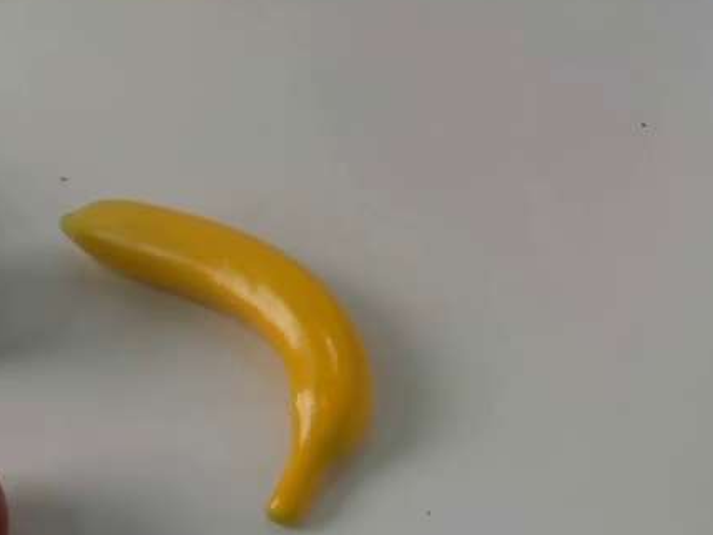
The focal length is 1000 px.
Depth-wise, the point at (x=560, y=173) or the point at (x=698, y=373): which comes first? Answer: the point at (x=698, y=373)
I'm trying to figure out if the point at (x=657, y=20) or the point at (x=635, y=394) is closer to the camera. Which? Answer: the point at (x=635, y=394)
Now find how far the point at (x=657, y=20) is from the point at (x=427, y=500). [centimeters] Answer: roughly 35.3 centimeters
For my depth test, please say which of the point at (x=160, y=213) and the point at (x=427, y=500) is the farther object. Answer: the point at (x=160, y=213)
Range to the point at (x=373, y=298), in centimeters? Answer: roughly 46.9 centimeters
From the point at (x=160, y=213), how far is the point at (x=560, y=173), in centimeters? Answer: roughly 20.7 centimeters
